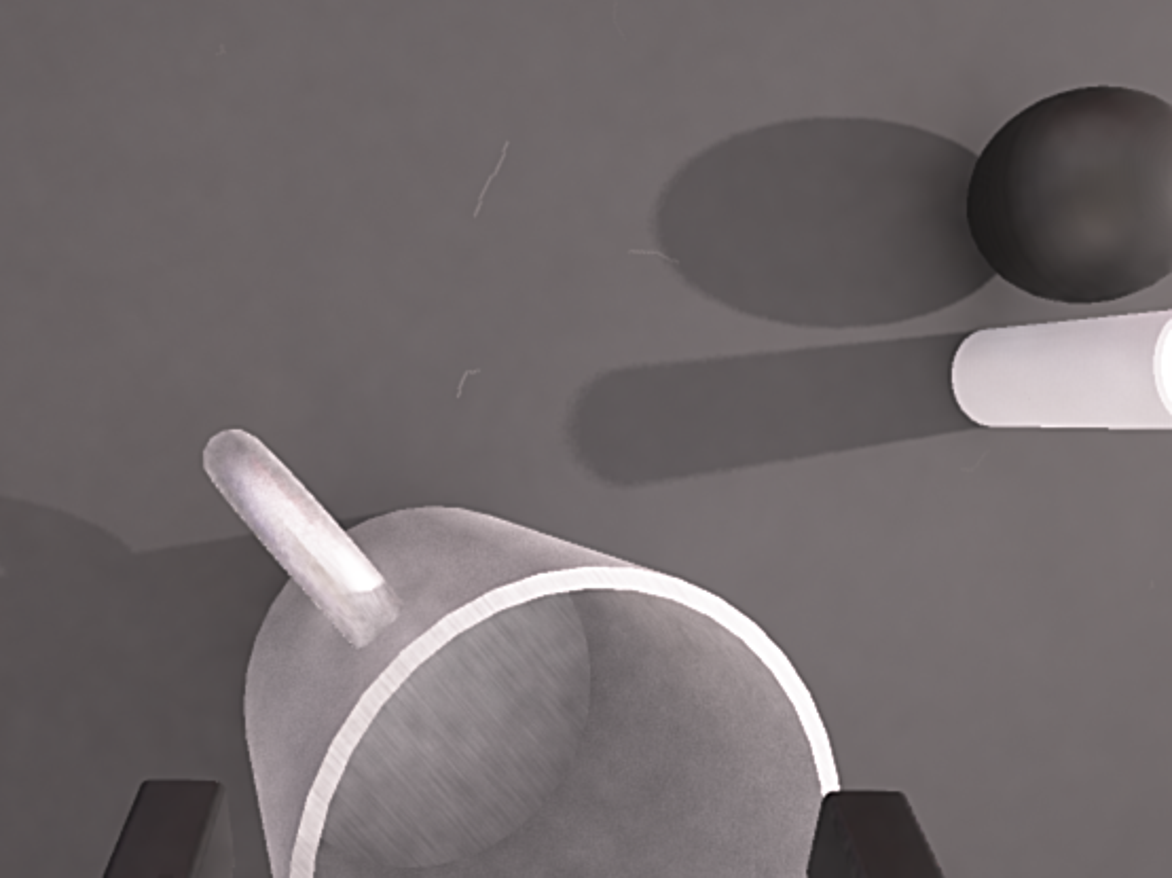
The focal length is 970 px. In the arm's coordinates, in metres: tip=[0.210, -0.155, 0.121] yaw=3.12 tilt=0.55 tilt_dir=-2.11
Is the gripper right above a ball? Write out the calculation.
Ball: pixel (1077, 195)
Going straight down, the gripper lands at: (371, 641)
Offset right in the picture ≈ 0.163 m
Offset up in the picture ≈ 0.109 m
Picture right, in the arm's axes = (cos(yaw), sin(yaw)) = (cos(3.12), sin(3.12)) = (-1.000, 0.022)
Picture up, in the arm's axes = (-sin(yaw), cos(yaw)) = (-0.022, -1.000)
Move = offset right × picture right + offset up × picture up = 0.163 × (-1.000, 0.022) + 0.109 × (-0.022, -1.000) = (-0.165, -0.105) m
Goal = tip + move = (0.210, -0.155) + (-0.165, -0.105) = (0.045, -0.260) m
Distance to move = √((-0.165)² + (-0.105)²) = 0.196 m
Lined up (within 0.02 m)? 0.196 ≥ 0.02, so no
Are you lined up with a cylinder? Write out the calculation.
Cylinder: pixel (1069, 373)
Going straight down, the gripper lands at: (371, 641)
Offset right in the picture ≈ 0.166 m
Offset up in the picture ≈ 0.066 m
Picture right, in the arm's axes = (cos(yaw), sin(yaw)) = (cos(3.12), sin(3.12)) = (-1.000, 0.022)
Picture up, in the arm's axes = (-sin(yaw), cos(yaw)) = (-0.022, -1.000)
Move = offset right × picture right + offset up × picture up = 0.166 × (-1.000, 0.022) + 0.066 × (-0.022, -1.000) = (-0.167, -0.062) m
Goal = tip + move = (0.210, -0.155) + (-0.167, -0.062) = (0.043, -0.217) m
Distance to move = √((-0.167)² + (-0.062)²) = 0.178 m
Lined up (within 0.02 m)? 0.178 ≥ 0.02, so no
